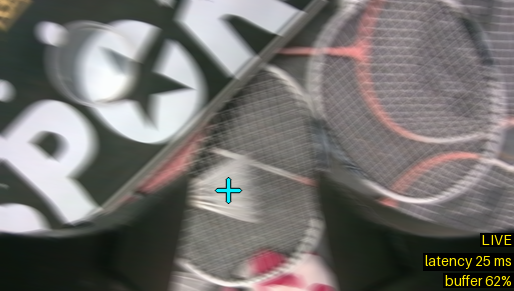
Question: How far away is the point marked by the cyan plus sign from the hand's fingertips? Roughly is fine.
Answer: 0.08 meters

